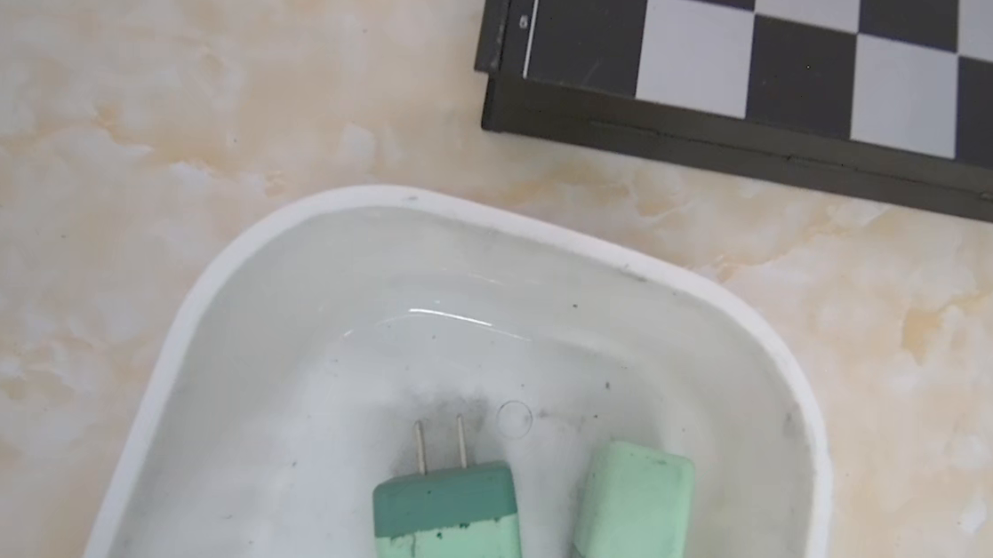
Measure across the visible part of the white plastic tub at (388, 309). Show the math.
Actual size ≈ 16.5 cm
Edge pixels: (92, 534), (827, 534)
Size in the image = 827 - 92 = 735 px
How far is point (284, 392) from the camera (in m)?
0.191
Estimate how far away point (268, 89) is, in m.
0.215
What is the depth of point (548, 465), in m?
0.201
